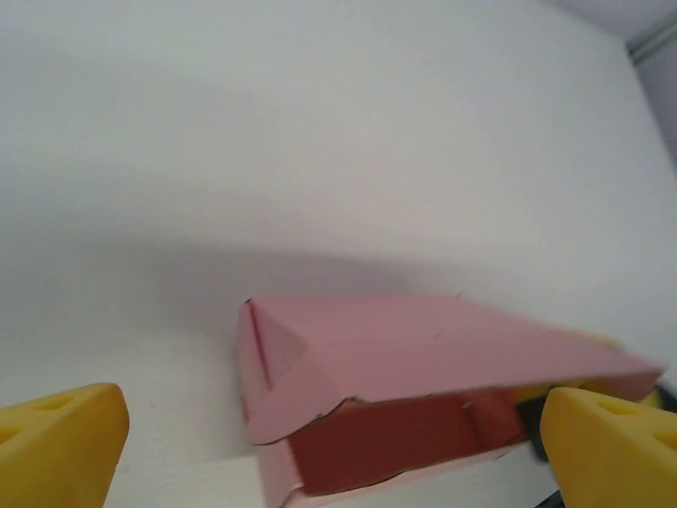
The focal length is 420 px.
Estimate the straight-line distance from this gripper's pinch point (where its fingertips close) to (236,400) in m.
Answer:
0.168

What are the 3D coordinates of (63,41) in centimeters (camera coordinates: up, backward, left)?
(13.4, -25.9, 17.1)

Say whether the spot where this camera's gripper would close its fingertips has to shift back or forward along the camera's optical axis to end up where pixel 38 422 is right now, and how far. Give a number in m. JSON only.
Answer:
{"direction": "back", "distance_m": 0.022}

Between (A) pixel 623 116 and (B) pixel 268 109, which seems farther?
(A) pixel 623 116

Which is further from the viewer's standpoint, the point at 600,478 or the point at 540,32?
the point at 540,32

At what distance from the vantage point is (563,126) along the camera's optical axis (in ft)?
1.689

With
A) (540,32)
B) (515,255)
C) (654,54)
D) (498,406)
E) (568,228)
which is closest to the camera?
(498,406)

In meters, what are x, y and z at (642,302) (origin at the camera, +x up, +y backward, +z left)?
(-0.056, -0.479, -0.359)

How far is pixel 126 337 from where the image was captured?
0.742ft

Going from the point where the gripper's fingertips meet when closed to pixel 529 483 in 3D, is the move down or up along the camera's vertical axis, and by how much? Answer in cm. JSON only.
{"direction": "down", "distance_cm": 14.4}

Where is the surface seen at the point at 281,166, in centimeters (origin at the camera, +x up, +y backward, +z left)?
(6.4, -30.6, 3.9)

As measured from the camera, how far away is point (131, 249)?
24.1 cm

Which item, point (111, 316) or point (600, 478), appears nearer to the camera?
point (600, 478)

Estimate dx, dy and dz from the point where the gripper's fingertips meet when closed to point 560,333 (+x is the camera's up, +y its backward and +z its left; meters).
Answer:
(-0.007, -0.124, -0.117)

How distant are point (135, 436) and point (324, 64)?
1.018ft

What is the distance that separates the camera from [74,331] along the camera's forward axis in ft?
0.708

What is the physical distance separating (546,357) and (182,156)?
240 millimetres

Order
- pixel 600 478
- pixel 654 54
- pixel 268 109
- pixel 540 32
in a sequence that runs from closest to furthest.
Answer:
pixel 600 478, pixel 268 109, pixel 540 32, pixel 654 54

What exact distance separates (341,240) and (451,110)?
207 mm

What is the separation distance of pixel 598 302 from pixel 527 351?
0.326 meters

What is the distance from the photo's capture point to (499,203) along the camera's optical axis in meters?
0.411

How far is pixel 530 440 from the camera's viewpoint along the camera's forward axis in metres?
0.212

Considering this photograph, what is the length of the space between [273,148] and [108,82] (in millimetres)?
114

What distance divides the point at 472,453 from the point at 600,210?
0.410m

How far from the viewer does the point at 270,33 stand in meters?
0.339

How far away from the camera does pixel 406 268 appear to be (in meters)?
0.332

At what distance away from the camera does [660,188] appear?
1.933 feet
